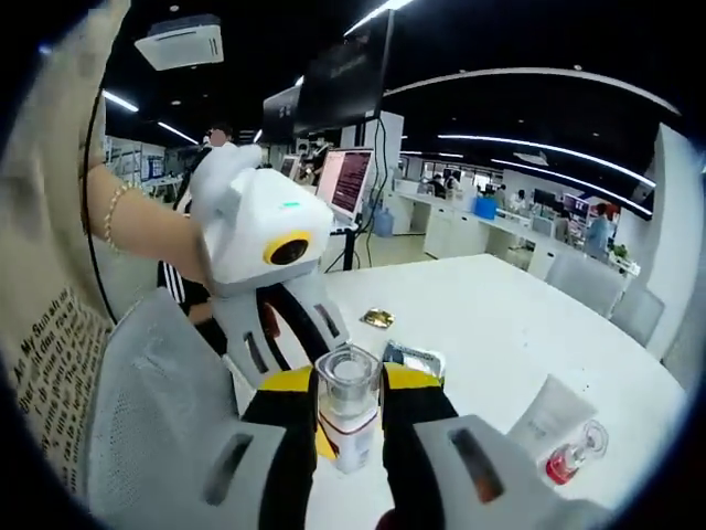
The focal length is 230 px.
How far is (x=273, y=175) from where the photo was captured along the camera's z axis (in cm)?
12.1

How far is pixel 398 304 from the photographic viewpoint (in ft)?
1.809

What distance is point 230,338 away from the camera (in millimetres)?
120

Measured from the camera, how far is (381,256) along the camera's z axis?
112.00 inches

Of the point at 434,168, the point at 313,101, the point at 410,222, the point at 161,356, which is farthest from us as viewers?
the point at 434,168

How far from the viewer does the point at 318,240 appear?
0.130 meters

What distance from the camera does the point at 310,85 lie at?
0.702 m

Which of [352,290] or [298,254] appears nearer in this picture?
[298,254]

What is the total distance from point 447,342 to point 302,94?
1020 millimetres

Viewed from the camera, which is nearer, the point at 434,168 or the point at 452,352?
the point at 452,352

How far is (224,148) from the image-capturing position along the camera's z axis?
0.099 metres

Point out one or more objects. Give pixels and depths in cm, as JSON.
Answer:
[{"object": "bottle", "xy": [349, 412], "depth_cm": 10.2}]

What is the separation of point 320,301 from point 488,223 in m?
2.561

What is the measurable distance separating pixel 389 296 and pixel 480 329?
244mm

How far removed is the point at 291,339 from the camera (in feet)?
1.315

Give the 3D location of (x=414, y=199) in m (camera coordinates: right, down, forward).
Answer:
(0.925, -0.952, 3.224)

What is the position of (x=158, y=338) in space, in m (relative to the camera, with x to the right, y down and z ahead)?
(-0.225, 0.086, 0.190)

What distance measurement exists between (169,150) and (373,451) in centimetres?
664.2
